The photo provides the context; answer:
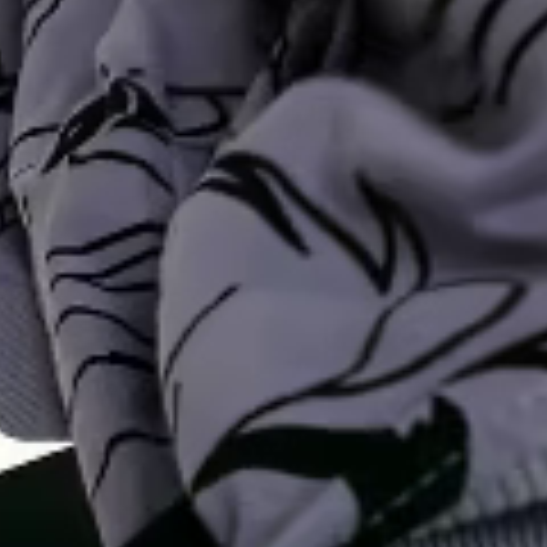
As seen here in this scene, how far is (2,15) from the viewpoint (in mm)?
303

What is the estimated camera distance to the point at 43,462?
1.143 feet

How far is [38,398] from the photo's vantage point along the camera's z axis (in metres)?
0.33

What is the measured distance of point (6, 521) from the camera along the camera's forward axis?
1.154ft

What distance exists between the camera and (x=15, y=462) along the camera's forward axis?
341 mm

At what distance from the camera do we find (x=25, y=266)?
1.021ft

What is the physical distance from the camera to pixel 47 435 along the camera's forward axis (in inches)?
13.20
